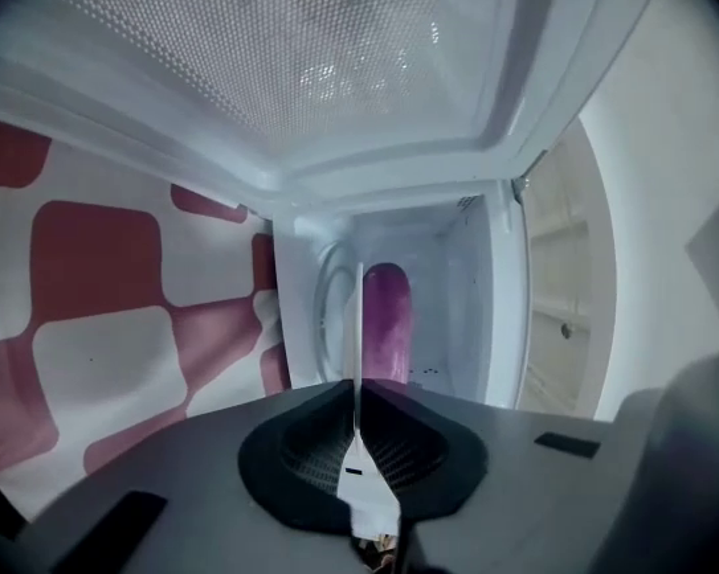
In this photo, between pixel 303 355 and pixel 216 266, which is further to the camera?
pixel 303 355

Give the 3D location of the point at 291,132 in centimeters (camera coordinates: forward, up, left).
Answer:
(8.6, 8.1, 3.5)

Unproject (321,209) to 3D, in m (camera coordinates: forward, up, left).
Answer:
(0.176, 0.072, 0.035)

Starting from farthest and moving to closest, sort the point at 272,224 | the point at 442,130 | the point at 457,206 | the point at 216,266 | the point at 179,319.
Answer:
1. the point at 272,224
2. the point at 457,206
3. the point at 216,266
4. the point at 179,319
5. the point at 442,130

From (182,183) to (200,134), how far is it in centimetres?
5.0

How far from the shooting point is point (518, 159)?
9.9cm

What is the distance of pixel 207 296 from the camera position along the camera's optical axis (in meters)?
0.134

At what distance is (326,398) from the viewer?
0.261 ft

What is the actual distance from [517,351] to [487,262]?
83 millimetres

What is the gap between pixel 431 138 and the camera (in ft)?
0.314

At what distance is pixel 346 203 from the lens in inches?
6.60

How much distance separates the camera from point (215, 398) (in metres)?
0.127

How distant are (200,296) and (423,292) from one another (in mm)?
377

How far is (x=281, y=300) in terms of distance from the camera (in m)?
0.195

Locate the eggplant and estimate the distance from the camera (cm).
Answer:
(387, 323), 14.9 cm

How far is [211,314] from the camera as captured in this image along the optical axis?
13.6 centimetres

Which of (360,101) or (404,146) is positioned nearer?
(360,101)

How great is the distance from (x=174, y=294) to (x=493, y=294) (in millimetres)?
242
